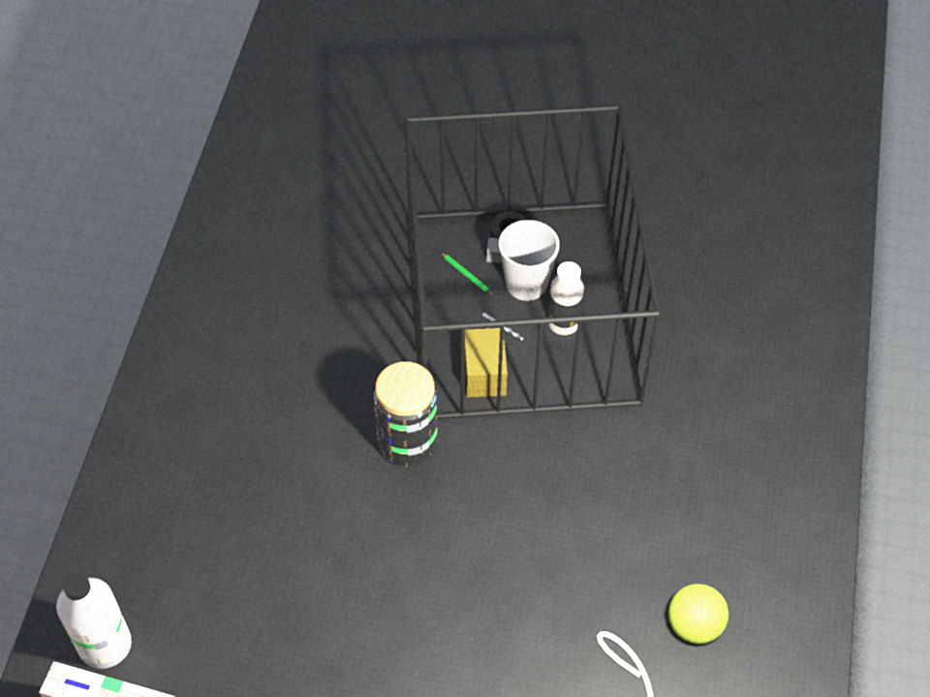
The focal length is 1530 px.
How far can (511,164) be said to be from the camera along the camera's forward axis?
84.71 inches

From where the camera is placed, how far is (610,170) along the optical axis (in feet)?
7.162

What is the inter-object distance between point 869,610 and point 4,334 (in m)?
1.674

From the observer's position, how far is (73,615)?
174.5 centimetres

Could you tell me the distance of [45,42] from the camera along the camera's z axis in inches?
131.96

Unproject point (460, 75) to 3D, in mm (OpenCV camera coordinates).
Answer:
(-7, -431, 2401)

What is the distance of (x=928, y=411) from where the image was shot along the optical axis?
2836 millimetres

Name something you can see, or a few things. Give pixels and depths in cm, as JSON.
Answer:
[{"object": "pencil", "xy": [468, 275], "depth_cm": 217.6}, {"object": "jar", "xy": [406, 413], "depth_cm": 190.0}]

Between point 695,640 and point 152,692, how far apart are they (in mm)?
643

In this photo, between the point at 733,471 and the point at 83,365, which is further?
the point at 83,365

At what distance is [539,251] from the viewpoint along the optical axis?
2.155 metres

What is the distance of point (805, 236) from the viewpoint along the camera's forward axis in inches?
87.65

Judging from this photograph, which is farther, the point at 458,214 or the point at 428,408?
the point at 458,214

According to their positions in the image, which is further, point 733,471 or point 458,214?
point 458,214

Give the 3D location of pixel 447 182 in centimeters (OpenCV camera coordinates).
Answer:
(-2.7, -24.8, 228.0)

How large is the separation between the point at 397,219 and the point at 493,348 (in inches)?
11.92

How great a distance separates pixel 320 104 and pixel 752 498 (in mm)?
912

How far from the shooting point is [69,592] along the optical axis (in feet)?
5.645
